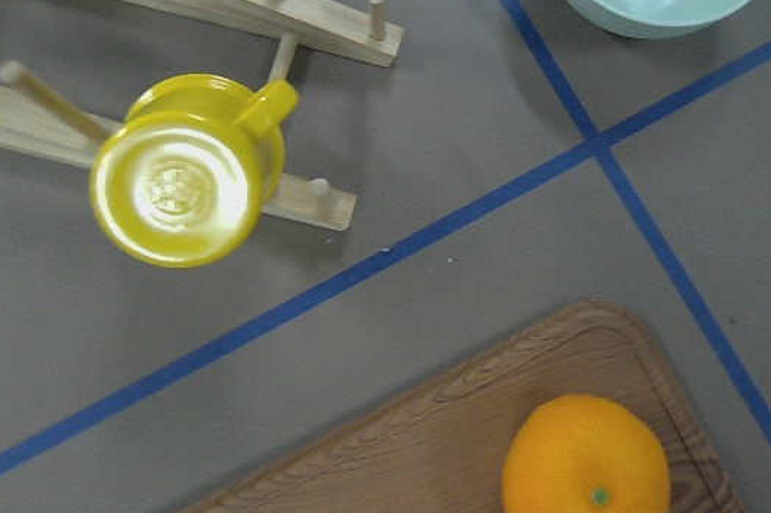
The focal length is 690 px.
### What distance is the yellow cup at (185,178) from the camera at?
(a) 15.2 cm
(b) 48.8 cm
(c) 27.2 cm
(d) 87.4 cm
c

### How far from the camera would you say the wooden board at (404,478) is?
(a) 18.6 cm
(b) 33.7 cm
b

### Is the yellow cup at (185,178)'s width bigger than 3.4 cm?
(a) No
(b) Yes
b

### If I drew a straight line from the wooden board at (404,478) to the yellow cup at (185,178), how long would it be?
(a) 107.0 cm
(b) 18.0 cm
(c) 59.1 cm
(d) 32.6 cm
b

